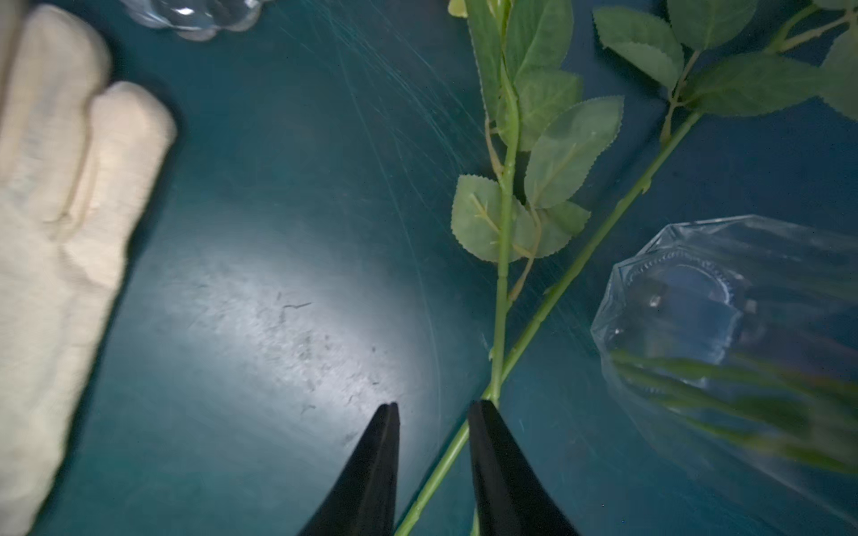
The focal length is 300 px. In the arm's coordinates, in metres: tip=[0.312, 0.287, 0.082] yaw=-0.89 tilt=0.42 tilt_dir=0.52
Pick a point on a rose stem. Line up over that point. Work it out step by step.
Rose stem: pixel (583, 258)
Going straight down, the gripper lands at: (421, 347)
Gap right in the picture ≈ 0.088 m
Gap up in the picture ≈ 0.046 m
Picture right, in the arm's axes = (cos(yaw), sin(yaw)) = (cos(-0.89), sin(-0.89)) = (0.629, -0.777)
Picture up, in the arm's axes = (-sin(yaw), cos(yaw)) = (0.777, 0.629)
Move = gap right · picture right + gap up · picture up = 0.088 · (0.629, -0.777) + 0.046 · (0.777, 0.629) = (0.091, -0.039) m
Target = tip + move = (0.312, 0.287) + (0.091, -0.039) = (0.403, 0.248) m
Length of the move = √(0.091² + (-0.039)²) = 0.099 m
Already lined up (within 0.02 m)? 0.099 ≥ 0.02, so no
